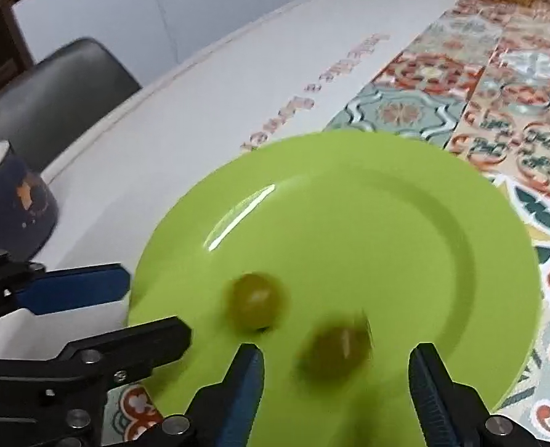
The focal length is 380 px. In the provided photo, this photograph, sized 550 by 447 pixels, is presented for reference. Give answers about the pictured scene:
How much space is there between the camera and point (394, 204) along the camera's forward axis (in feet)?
0.720

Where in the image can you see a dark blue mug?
(7,202)

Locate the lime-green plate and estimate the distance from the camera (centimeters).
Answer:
(362, 209), 22.4 centimeters

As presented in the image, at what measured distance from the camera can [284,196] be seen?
0.246m

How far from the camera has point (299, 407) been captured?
0.496 feet

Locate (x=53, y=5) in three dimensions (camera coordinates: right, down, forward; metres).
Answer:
(-0.549, -0.519, 0.685)

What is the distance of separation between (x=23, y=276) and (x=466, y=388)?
0.559ft

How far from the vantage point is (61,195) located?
0.343m

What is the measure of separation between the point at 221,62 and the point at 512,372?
1.543ft

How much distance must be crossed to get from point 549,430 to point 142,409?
200mm

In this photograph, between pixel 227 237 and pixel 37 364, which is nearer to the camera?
pixel 37 364

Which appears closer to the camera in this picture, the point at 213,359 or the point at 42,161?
the point at 213,359

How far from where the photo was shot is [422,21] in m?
0.456

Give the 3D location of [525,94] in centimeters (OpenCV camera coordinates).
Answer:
(23.3, -13.0, 29.1)

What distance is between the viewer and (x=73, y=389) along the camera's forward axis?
0.308 feet

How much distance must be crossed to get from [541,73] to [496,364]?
0.349m

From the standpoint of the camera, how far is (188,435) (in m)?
0.072

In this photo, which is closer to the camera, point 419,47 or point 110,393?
point 110,393

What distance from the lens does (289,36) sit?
492 millimetres
